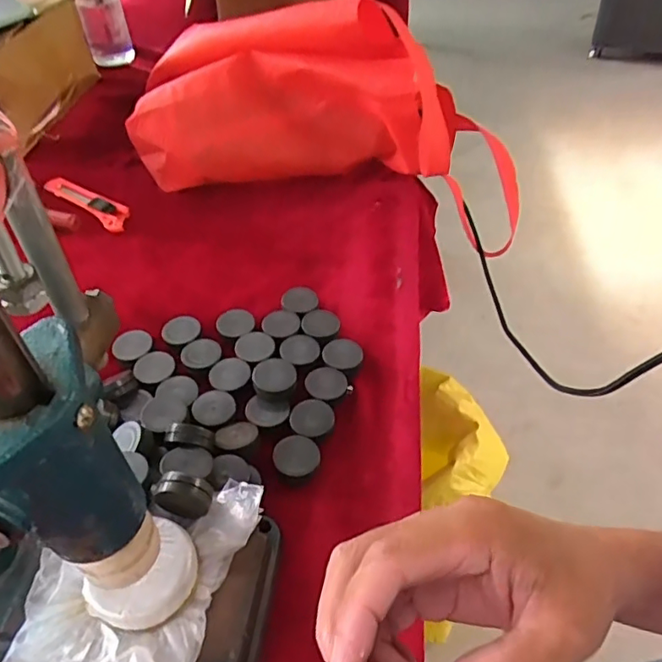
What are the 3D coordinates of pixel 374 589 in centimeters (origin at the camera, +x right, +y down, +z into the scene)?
(1.6, 9.8, 20.7)

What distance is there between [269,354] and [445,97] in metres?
0.418

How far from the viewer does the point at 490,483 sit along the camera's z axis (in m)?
0.607

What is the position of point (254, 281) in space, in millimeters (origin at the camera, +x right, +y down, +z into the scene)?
(-69, -45, 503)

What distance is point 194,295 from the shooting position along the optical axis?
0.501 meters

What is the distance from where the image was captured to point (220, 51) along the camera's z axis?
1.933ft

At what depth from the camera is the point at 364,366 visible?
44.7 centimetres

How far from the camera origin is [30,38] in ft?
2.141

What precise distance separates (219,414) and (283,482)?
7.3 centimetres

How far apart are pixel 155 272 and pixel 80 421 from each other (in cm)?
36.0

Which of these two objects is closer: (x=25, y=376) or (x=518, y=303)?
(x=25, y=376)

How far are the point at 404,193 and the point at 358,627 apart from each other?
0.490 m

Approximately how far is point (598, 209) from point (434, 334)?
0.757m

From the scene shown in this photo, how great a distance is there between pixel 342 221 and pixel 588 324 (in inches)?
43.11

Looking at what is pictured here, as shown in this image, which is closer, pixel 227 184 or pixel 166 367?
pixel 166 367

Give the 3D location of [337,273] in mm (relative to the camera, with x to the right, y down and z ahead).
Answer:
(6, -55, 528)

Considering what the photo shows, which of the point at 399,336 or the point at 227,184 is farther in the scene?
the point at 227,184

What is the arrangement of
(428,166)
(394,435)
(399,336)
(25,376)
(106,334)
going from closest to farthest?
(25,376) < (106,334) < (394,435) < (399,336) < (428,166)

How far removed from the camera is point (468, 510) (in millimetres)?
229

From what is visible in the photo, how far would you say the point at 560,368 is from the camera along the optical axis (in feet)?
4.426

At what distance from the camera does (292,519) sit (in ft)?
1.198

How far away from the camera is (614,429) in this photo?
1195 millimetres

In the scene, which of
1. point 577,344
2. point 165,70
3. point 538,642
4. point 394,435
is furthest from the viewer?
point 577,344
